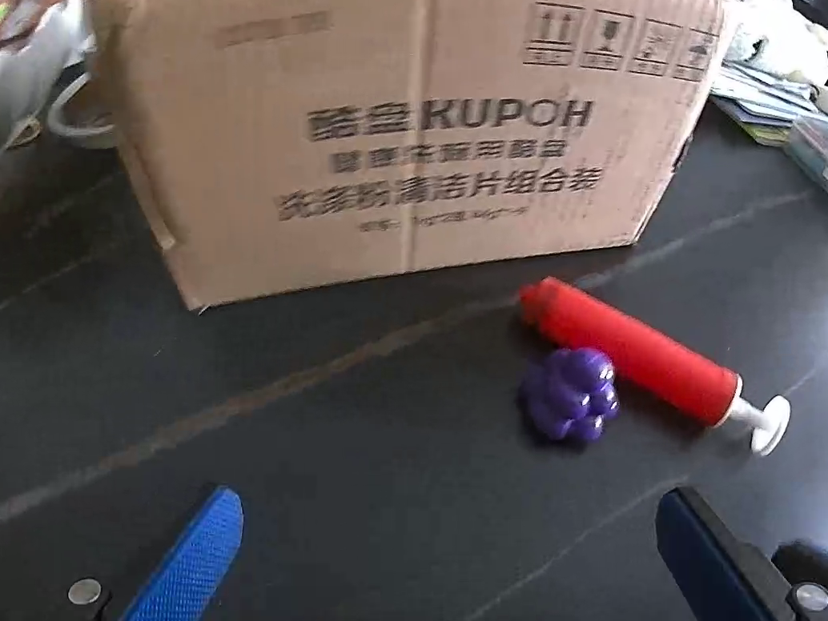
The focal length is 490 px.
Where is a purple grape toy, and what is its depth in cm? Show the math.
Pixel: (567, 395)
Edge pixels: (520, 397), (616, 394)
Size in pixels = sqrt((616 - 520)**2 + (397 - 394)**2) = 96 px
True size ~ 3.7 cm
Depth = focal length * true size / size in pixels = 490 * 3.7 / 96 = 18.9 cm
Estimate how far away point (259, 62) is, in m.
0.122
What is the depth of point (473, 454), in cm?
18.5
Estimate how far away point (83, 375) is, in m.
0.186
